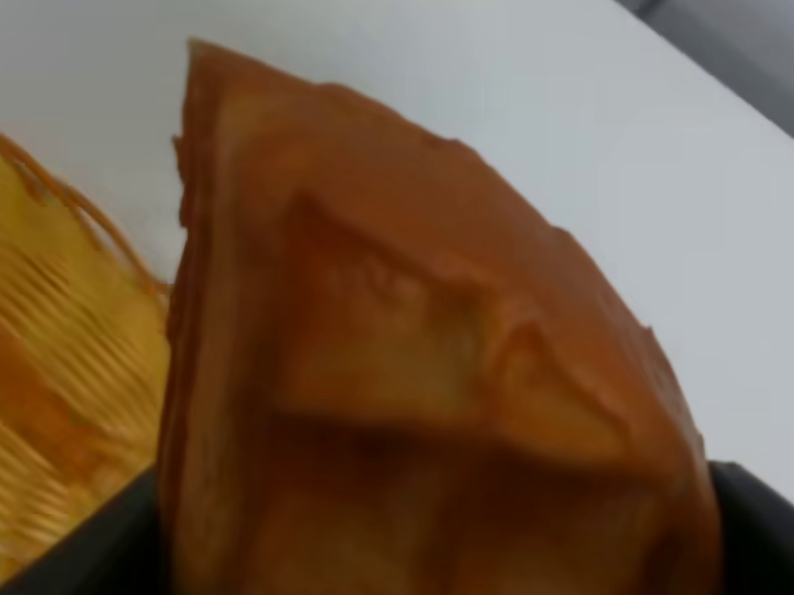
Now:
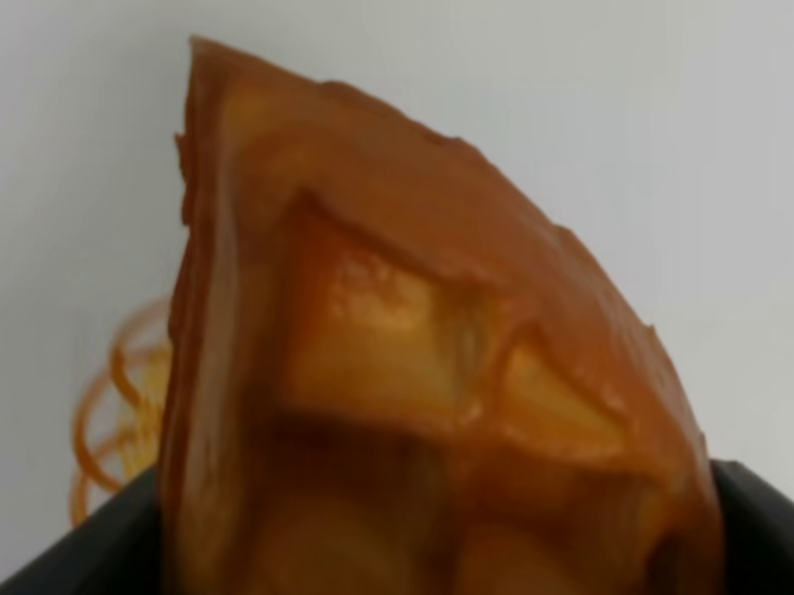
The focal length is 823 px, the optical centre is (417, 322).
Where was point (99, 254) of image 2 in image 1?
out of view
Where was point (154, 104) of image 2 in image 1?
out of view
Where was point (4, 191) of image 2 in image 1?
out of view
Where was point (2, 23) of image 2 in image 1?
out of view
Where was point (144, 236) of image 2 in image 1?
out of view
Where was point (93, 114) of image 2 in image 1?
out of view
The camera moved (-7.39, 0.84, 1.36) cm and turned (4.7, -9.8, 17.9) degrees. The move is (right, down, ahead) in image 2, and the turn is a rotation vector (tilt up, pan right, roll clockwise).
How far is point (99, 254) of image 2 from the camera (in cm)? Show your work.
Match in image 1: out of view, so can't triangulate
Estimated depth ≈ 27.8 cm
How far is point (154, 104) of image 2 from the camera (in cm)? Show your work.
Match in image 1: out of view, so can't triangulate
Estimated depth ≈ 28.9 cm
